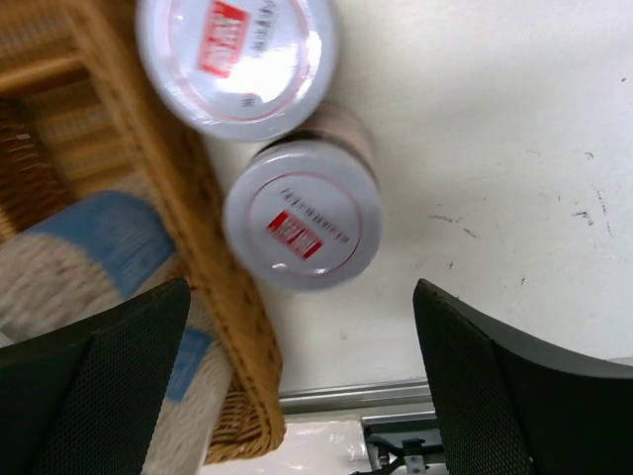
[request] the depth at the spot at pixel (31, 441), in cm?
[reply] Somewhere near 6.9 cm.
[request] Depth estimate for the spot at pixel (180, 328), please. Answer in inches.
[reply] Approximately 5.6 in.
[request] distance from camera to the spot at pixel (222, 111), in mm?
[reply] About 129 mm.
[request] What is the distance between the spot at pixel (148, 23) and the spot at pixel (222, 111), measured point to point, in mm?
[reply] Just about 33 mm.
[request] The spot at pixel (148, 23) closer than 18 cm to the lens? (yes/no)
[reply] yes
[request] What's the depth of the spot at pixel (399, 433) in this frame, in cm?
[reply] Roughly 34.7 cm.
